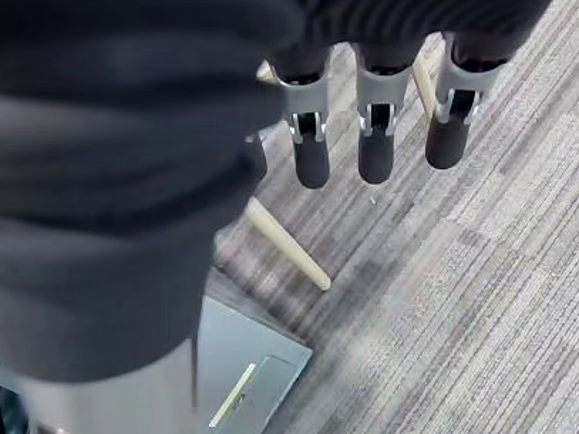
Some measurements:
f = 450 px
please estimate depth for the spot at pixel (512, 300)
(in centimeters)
Around 58.3 cm
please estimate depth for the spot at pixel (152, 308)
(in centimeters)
Around 6.1 cm
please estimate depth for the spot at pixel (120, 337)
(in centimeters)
Around 6.0 cm
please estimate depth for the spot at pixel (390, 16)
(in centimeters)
Around 8.5 cm
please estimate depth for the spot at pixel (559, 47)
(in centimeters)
Around 76.8 cm
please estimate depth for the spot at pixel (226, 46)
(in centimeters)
Around 5.5 cm
